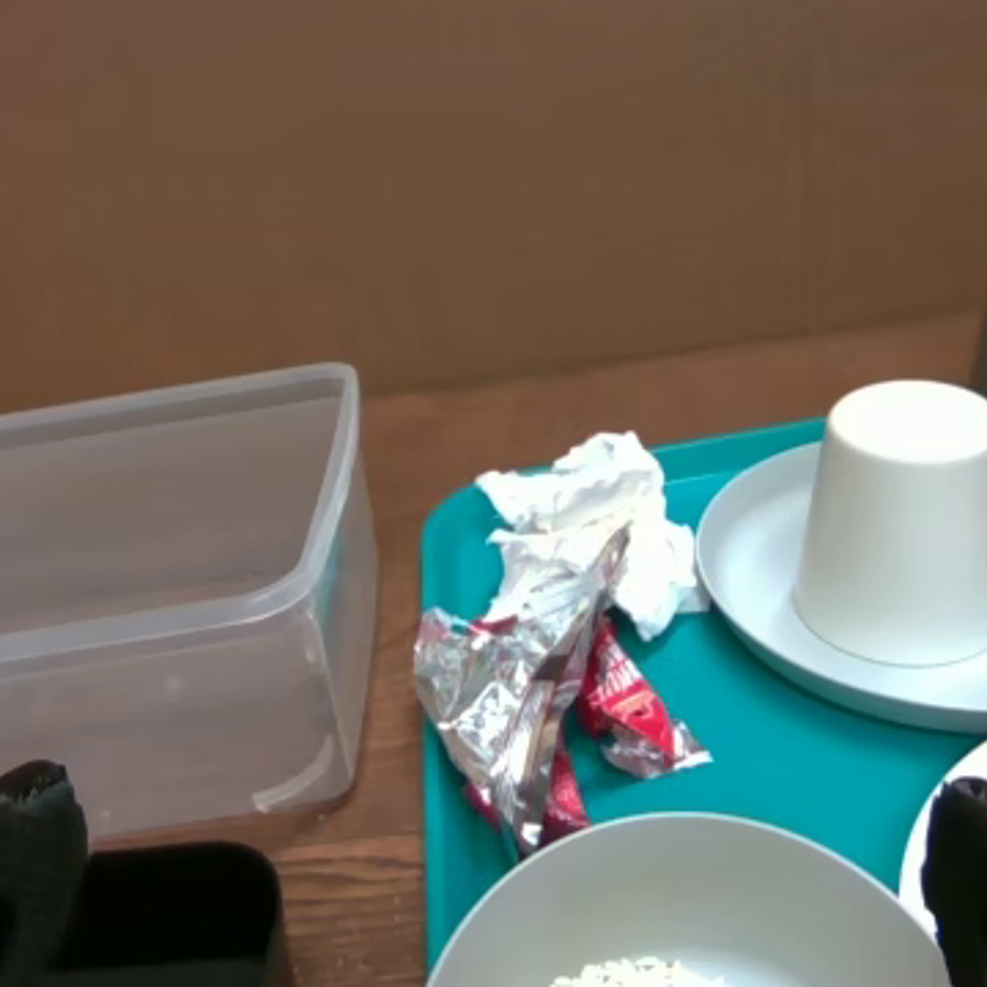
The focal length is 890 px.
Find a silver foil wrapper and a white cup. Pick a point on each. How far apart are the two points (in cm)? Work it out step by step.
Silver foil wrapper: at (500, 670), depth ~ 29.2 cm
White cup: at (903, 577), depth ~ 30.5 cm
Offset across the image ~ 14.2 cm
Depth offset = 30.5 - 29.2 = 1.3 cm
Distance = sqrt(offset across the image**2 + depth offset**2) = sqrt(14.2**2 + 1.3**2) = 14.3 cm
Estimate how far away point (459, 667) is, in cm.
30.3
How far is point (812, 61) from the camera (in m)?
0.527
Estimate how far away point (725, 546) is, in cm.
38.4
